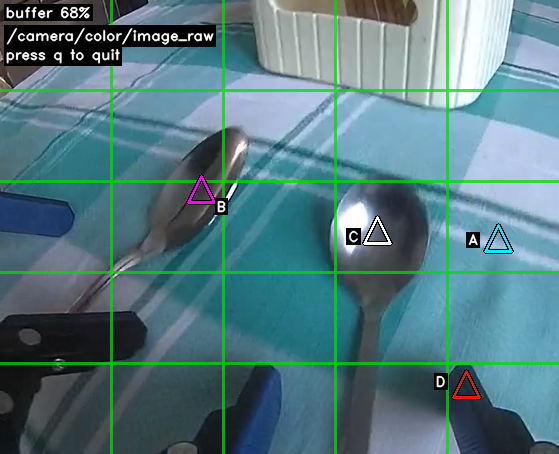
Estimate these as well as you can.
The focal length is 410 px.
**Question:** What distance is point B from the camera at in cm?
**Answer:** 17.6

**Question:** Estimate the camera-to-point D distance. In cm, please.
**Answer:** 9.4

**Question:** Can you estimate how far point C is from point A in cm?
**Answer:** 5.3

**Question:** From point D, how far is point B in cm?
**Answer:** 12.9

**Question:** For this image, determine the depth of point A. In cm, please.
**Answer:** 15.0

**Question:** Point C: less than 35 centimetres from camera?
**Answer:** Yep

